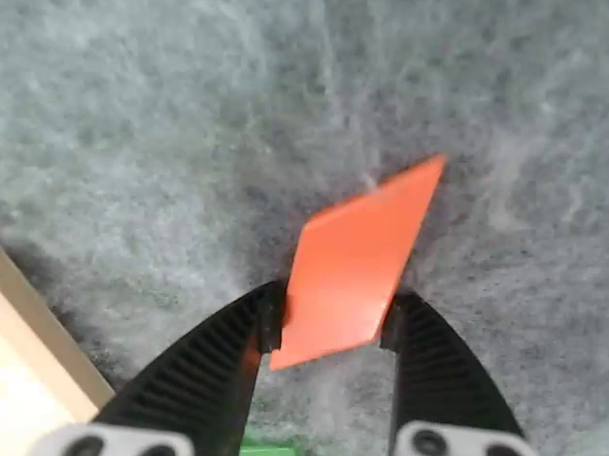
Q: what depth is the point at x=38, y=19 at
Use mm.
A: About 87 mm.
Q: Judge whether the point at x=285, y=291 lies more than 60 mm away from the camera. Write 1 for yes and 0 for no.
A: 1
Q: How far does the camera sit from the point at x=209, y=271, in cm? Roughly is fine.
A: Around 11 cm.
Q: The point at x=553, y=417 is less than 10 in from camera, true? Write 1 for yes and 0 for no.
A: 1
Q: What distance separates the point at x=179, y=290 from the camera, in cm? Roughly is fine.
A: Its depth is about 12 cm.
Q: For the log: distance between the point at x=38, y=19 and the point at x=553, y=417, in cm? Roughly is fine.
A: Looks like 17 cm.
